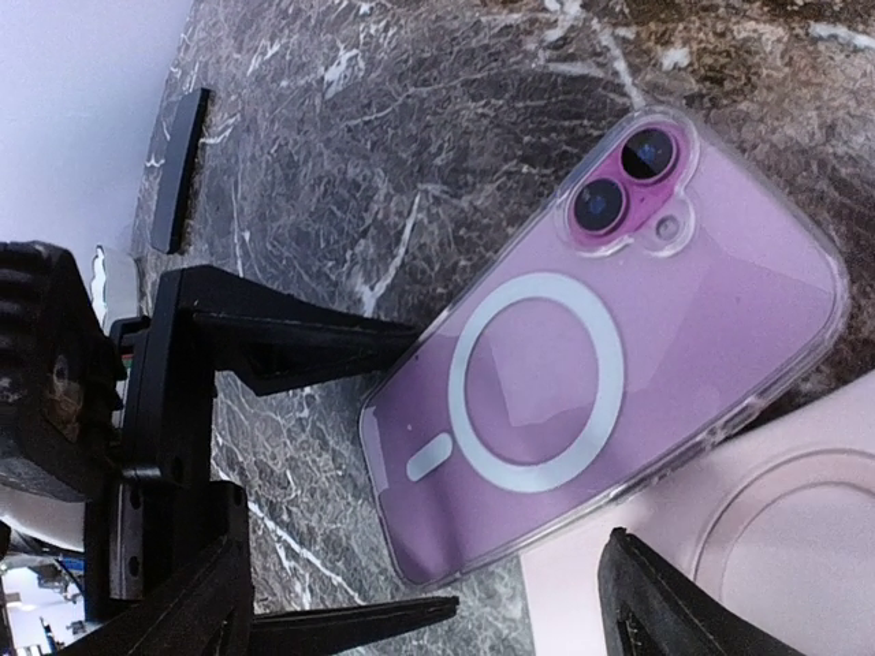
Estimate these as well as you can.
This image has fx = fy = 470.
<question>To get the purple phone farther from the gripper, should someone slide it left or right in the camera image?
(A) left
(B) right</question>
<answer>(B) right</answer>
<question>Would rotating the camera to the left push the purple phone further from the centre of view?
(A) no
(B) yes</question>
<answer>(B) yes</answer>
